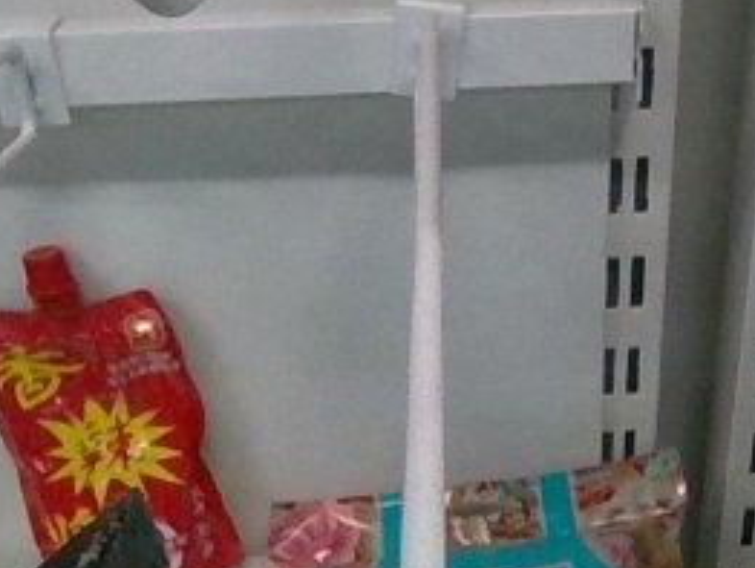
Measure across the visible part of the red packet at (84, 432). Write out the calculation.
Real span ≈ 8.4 cm
Edges: (14, 460), (194, 390)
Span in pixels = √((194 - 14)² + (460 - 390)²) = 193 px
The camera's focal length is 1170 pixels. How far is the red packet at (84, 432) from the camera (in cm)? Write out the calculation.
Depth = focal length × real span / span in pixels = 1170 × 8.4 / 193 = 50.9 cm
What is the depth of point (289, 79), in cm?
42.9
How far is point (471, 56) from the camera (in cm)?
43.3
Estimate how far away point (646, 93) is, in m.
0.492
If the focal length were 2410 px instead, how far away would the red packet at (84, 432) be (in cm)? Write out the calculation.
Depth = focal length × real span / span in pixels = 2410 × 8.4 / 193 = 104.9 cm
